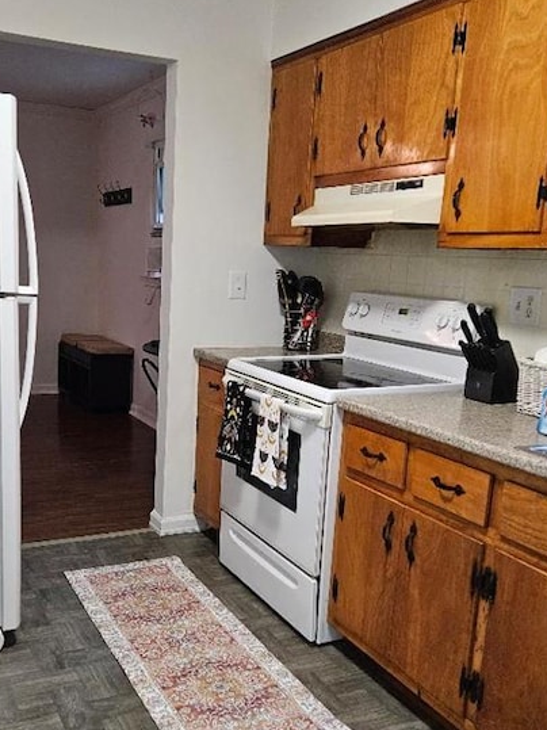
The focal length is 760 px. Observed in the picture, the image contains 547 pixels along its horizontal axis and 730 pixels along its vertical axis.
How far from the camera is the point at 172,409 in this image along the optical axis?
3.56 metres

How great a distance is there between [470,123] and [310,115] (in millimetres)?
999

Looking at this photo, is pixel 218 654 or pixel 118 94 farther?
pixel 118 94

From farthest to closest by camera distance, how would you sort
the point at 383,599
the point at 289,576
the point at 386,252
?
the point at 386,252, the point at 289,576, the point at 383,599

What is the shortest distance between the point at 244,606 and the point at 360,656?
535 millimetres

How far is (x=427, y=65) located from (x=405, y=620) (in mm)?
1844

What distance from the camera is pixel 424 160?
2726 mm

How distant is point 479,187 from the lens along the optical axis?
8.13 feet

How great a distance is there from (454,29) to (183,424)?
1.97 m

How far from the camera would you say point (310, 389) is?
2552 millimetres

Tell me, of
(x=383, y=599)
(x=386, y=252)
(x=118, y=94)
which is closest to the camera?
(x=383, y=599)

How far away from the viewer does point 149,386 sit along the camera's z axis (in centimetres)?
598

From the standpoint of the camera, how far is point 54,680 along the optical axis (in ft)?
7.46

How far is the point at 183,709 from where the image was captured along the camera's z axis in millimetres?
2170

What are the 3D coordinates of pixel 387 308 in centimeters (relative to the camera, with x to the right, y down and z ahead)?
(47, -23, 321)

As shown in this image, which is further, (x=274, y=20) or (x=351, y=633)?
(x=274, y=20)

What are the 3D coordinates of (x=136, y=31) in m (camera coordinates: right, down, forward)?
(-0.59, -1.41, 3.29)

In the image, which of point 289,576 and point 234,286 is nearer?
point 289,576

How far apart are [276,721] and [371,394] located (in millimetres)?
1054

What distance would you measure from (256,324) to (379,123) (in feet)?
3.83

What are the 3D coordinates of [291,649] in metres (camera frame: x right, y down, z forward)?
(0.06, 0.99, 2.58)

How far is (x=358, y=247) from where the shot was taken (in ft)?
11.4

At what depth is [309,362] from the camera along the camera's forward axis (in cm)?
325
